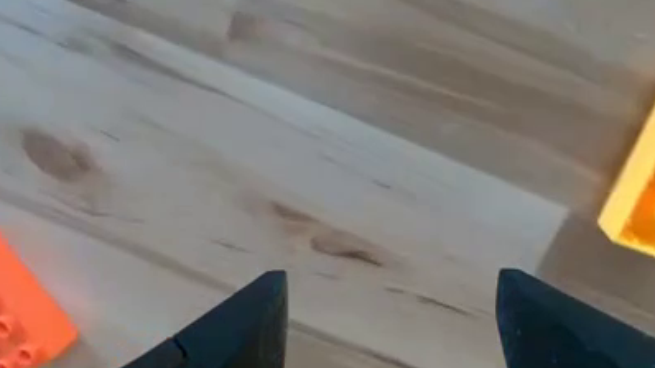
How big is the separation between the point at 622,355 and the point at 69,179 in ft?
0.74

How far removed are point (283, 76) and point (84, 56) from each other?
0.271 feet

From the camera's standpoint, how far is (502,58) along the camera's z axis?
0.614 ft

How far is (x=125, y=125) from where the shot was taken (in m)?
0.22

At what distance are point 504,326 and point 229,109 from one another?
0.14 m

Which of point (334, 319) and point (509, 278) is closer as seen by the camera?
point (509, 278)

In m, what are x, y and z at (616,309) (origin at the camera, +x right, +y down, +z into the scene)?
(0.113, 0.049, 0.202)

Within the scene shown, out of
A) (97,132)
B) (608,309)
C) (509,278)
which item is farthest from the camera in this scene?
(97,132)

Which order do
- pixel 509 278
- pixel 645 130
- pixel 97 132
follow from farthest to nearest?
pixel 97 132 > pixel 645 130 > pixel 509 278

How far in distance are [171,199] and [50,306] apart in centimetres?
8.5

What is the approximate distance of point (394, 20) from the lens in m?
0.19

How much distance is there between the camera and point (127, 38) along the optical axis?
0.21 metres

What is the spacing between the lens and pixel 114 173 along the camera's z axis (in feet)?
0.75

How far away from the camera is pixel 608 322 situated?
78mm

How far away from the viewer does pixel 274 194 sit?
0.22 metres

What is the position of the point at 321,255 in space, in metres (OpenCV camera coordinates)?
(-0.002, 0.030, 0.220)

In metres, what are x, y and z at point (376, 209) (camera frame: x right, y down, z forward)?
(0.019, 0.010, 0.211)

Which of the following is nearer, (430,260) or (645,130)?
(645,130)

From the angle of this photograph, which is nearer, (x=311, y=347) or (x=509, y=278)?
(x=509, y=278)

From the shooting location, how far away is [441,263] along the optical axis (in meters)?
0.21

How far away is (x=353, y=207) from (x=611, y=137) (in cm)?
9.8

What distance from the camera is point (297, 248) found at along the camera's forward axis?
0.22m

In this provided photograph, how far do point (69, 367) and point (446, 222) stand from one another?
7.73 inches
